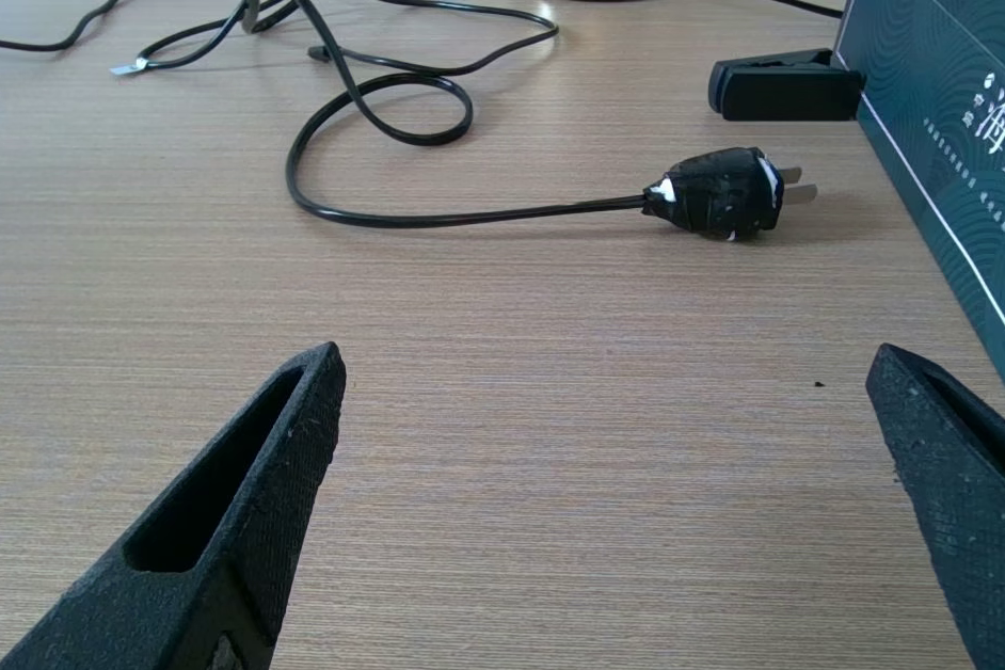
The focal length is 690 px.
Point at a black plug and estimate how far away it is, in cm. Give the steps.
Position in the image: (718, 193)
Opposite edges: (644, 193), (815, 193)
Span in the image = 815 − 644 = 171 px
True span ≈ 5.9 cm
Depth = focal length × true span / span in the image = 690 × 5.9 / 171 = 23.8 cm
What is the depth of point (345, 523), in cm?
16.5
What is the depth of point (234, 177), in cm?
28.1
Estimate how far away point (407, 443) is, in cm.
18.1
